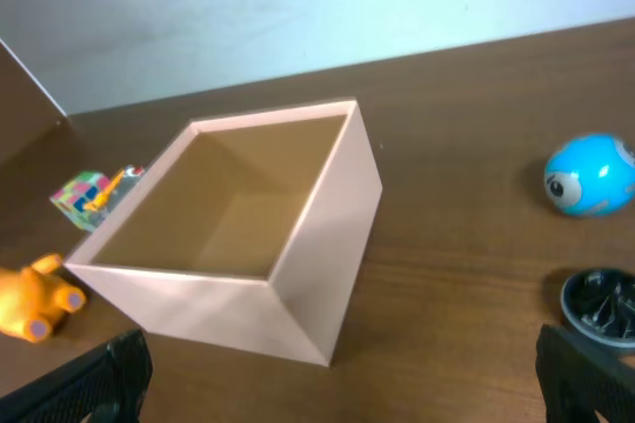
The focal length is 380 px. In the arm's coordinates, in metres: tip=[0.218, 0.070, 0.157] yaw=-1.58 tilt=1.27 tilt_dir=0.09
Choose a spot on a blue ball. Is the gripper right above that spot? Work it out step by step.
Blue ball: at (593, 169)
Going straight down, the gripper lands: below the picture
Gap right in the picture ≈ 0.150 m
Gap up in the picture ≈ 0.165 m
Picture right, in the arm's axes = (cos(yaw), sin(yaw)) = (cos(-1.58), sin(-1.58)) = (-0.009, -1.000)
Picture up, in the arm's axes = (-sin(yaw), cos(yaw)) = (1.000, -0.009)
Move = gap right · picture right + gap up · picture up = 0.150 · (-0.009, -1.000) + 0.165 · (1.000, -0.009) = (0.164, -0.151) m
Goal = tip + move = (0.218, 0.070) + (0.164, -0.151) = (0.382, -0.081) m
Length of the move = √(0.164² + (-0.151)²) = 0.223 m
Lined up (within 0.02 m)? 0.223 ≥ 0.02, so no
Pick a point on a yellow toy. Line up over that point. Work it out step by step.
Yellow toy: at (19, 301)
Going straight down, the gripper lands: below the picture
Gap right in the picture ≈ -0.347 m
Gap up in the picture ≈ 0.155 m
Picture right, in the arm's axes = (cos(yaw), sin(yaw)) = (cos(-1.58), sin(-1.58)) = (-0.009, -1.000)
Picture up, in the arm's axes = (-sin(yaw), cos(yaw)) = (1.000, -0.009)
Move = gap right · picture right + gap up · picture up = -0.347 · (-0.009, -1.000) + 0.155 · (1.000, -0.009) = (0.158, 0.346) m
Goal = tip + move = (0.218, 0.070) + (0.158, 0.346) = (0.376, 0.416) m
Length of the move = √(0.158² + 0.346²) = 0.380 m
Lined up before moving (within 0.02 m)? 0.380 ≥ 0.02, so no
